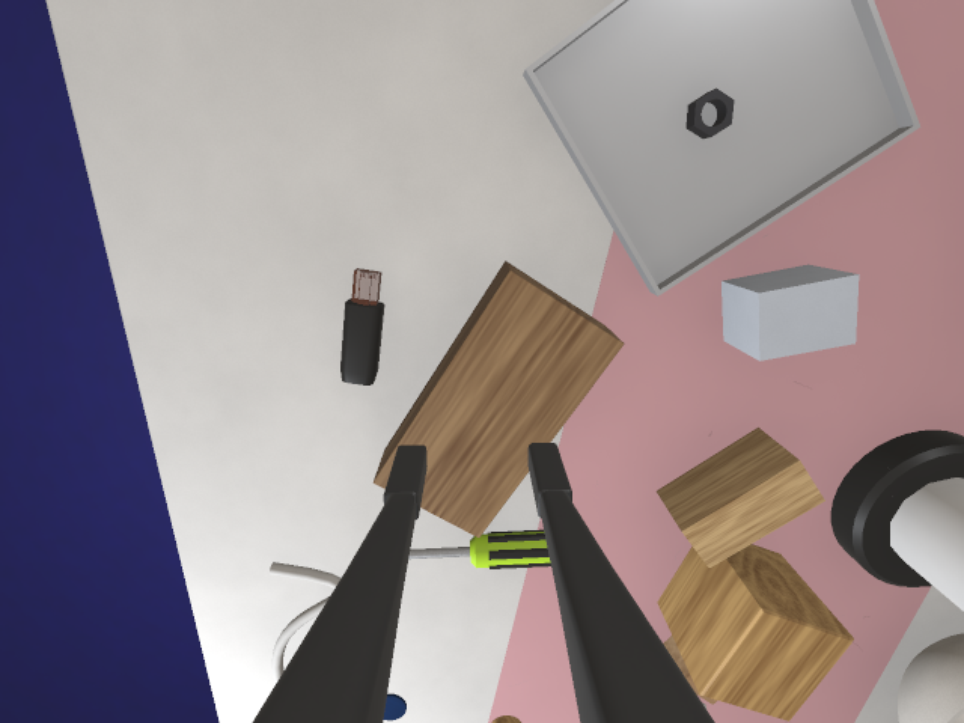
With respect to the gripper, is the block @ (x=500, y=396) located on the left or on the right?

Right.

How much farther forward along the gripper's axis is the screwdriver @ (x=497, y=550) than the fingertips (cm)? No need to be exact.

Approximately 8 cm.

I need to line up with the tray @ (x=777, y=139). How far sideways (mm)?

Right 134 mm.

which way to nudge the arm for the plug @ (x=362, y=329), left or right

Left.

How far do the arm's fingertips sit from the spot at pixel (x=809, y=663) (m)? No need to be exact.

Approximately 0.21 m.

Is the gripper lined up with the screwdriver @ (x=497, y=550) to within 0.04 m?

No.

